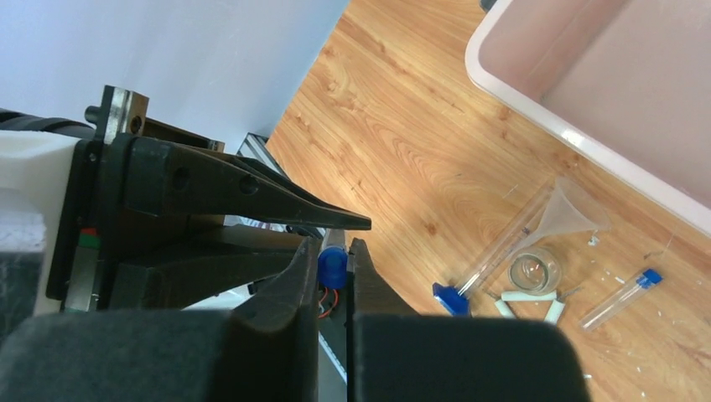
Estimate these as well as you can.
pixel (189,280)–pixel (359,30) distance (cm) ... 52.1
pixel (359,30) camera distance (cm) ... 55.5
distance between pixel (121,277) and pixel (145,297) (cm) ... 1.0
depth at pixel (211,243) (cm) ... 15.5
farthest of pixel (145,297) and pixel (244,74) ... pixel (244,74)
measured depth of pixel (121,277) (cm) ... 11.2
